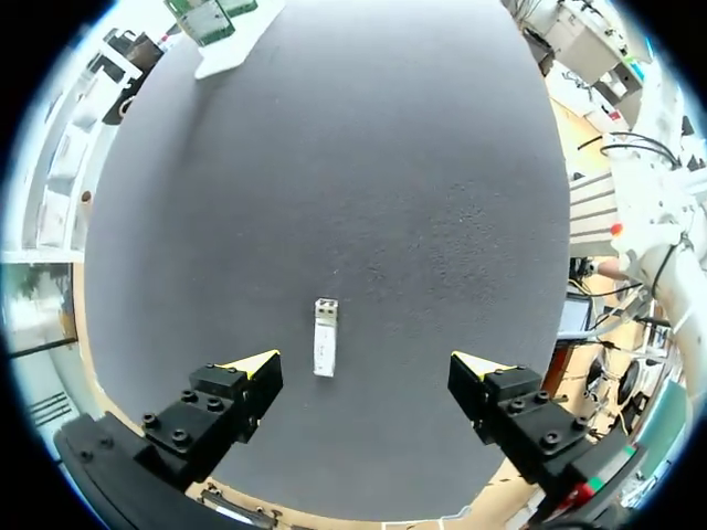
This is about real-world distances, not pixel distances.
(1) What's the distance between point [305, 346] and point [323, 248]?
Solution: 7.2 centimetres.
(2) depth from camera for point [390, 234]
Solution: 16.0 centimetres.
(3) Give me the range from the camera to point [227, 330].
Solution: 16.1 centimetres.
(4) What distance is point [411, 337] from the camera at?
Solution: 15.9 centimetres.
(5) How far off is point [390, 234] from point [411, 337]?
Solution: 7.4 centimetres.
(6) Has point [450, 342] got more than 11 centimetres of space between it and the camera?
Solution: Yes.
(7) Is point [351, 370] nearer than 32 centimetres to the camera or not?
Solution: Yes.
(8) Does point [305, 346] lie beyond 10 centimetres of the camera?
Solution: Yes.
